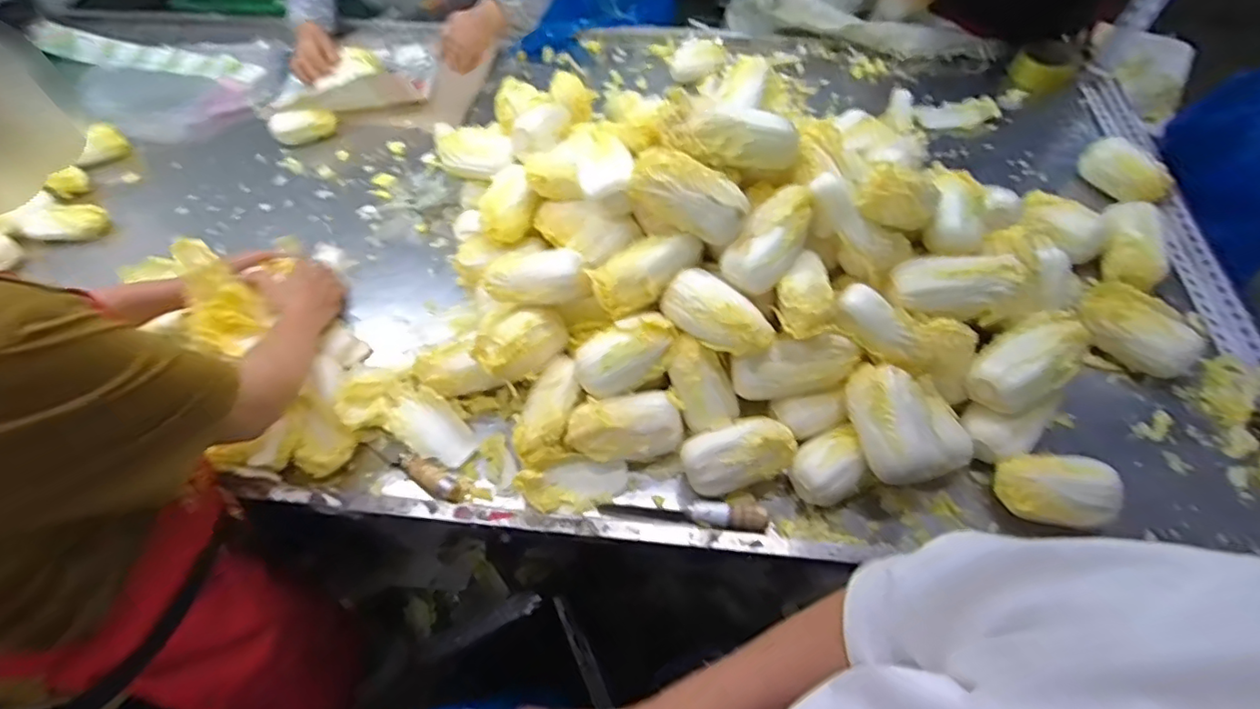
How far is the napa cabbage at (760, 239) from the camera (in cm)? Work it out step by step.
Edges: (807, 188), (736, 287)
Physical span ~ 15.0 cm
Apparent span = sqrt((807 - 736)**2 + (287 - 188)**2) = 122 px
Focal length ~ 580 px
Distance from the camera = focal length * physical span / apparent span = 580 * 15.0 / 122 = 71.3 cm
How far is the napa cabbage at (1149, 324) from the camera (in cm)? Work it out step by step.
Edges: (1084, 292), (1193, 367)
Physical span ~ 18.0 cm
Apparent span = sqrt((1193 - 1084)**2 + (367 - 292)**2) = 132 px
Distance from the camera = focal length * physical span / apparent span = 580 * 18.0 / 132 = 79.1 cm
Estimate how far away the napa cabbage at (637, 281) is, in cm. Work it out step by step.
Edges: (597, 301), (699, 240)
Physical span ~ 15.1 cm
Apparent span = sqrt((699 - 597)**2 + (301 - 240)**2) = 119 px
Distance from the camera = focal length * physical span / apparent span = 580 * 15.1 / 119 = 73.6 cm
